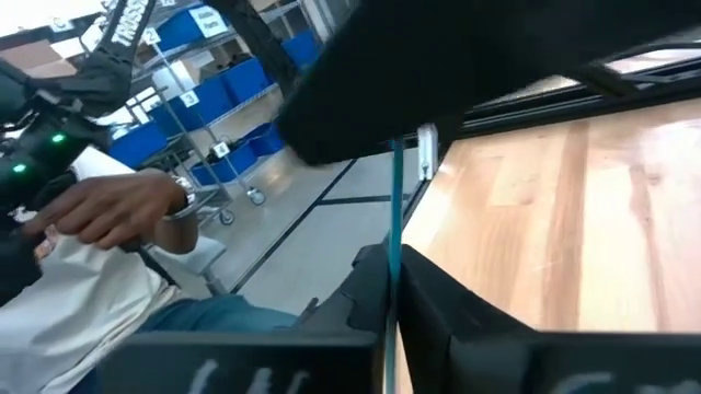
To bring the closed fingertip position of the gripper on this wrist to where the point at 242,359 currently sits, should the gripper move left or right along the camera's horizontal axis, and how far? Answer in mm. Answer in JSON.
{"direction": "left", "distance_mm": 21}

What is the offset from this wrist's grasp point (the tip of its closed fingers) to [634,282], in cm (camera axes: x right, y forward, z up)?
(18.2, 12.9, -3.9)

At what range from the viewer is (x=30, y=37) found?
1.843m

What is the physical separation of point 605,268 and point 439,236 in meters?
0.149

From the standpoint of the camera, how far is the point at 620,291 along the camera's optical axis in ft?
0.781

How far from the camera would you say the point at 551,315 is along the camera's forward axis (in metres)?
0.246

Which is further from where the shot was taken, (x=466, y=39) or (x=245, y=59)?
(x=245, y=59)

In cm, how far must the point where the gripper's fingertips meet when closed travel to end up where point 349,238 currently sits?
204.7

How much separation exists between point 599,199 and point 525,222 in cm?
6.5

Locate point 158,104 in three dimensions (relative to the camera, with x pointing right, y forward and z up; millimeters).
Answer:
(-1351, 2461, 654)

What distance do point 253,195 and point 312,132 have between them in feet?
10.889

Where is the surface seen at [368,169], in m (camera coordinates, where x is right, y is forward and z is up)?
(0.142, 2.953, 0.241)

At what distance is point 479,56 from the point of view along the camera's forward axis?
5.0cm

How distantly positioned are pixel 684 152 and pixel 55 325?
0.952 m

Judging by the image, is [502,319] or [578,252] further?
[578,252]

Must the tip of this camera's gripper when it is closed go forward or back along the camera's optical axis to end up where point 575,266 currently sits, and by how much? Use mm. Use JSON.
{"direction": "forward", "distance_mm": 161}

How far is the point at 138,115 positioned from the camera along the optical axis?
245.8 centimetres

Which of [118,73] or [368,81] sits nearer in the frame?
[368,81]

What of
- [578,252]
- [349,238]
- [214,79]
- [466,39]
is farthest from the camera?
[214,79]

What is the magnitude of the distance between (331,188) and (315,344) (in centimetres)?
290.8

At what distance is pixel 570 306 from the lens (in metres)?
0.245

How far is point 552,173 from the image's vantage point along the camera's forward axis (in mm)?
374

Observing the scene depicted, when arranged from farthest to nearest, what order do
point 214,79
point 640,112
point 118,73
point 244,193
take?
point 244,193 > point 214,79 > point 118,73 > point 640,112

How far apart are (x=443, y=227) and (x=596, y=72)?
260 millimetres

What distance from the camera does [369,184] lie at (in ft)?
8.821

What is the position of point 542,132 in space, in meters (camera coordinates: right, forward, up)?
(0.243, 0.448, 0.083)

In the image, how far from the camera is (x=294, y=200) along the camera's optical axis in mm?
3010
